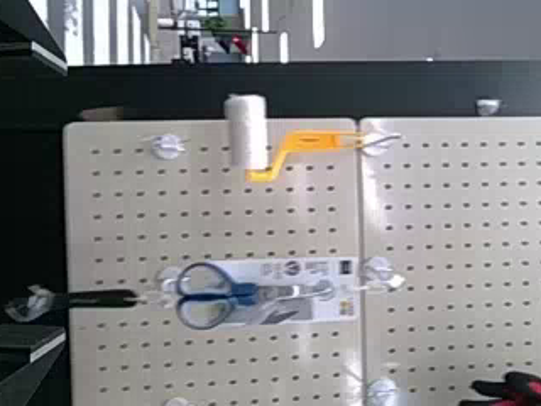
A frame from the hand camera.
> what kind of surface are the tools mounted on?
They're on light beige panels with rows of small holes.
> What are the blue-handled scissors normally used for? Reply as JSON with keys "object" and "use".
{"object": "scissors", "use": "cutting paper, tape and similar thin material"}
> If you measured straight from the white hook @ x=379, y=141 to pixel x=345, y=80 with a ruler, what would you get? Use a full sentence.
In the real scene, the white hook @ x=379, y=141 and pixel x=345, y=80 are separated by 11 cm, point to point.
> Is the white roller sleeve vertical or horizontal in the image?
vertical
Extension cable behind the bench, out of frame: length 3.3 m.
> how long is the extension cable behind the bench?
The extension cable is 3.3 m long.
